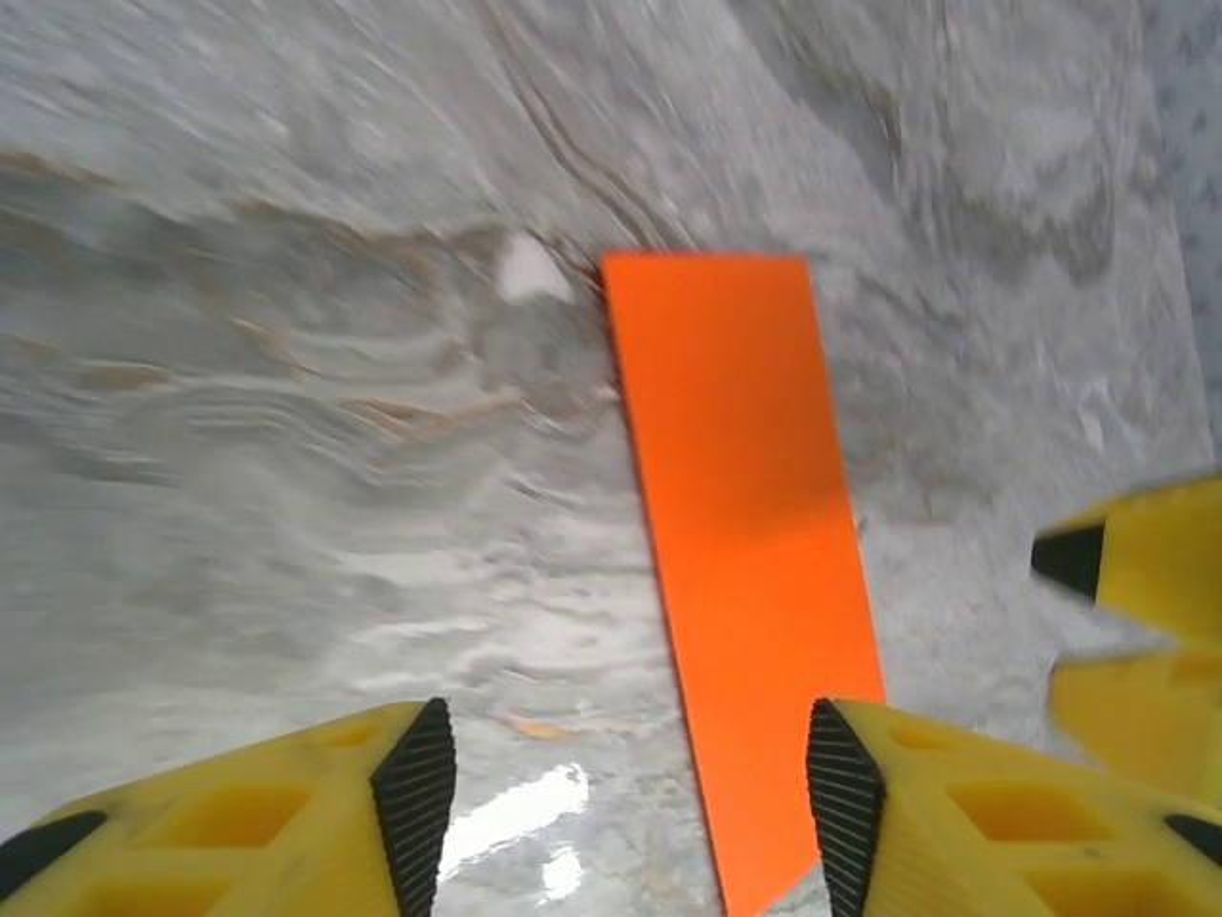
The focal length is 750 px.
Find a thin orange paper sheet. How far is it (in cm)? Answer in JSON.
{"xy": [728, 392], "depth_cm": 23.2}
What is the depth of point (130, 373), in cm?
13.4
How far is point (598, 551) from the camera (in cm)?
19.6
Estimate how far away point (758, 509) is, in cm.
23.5
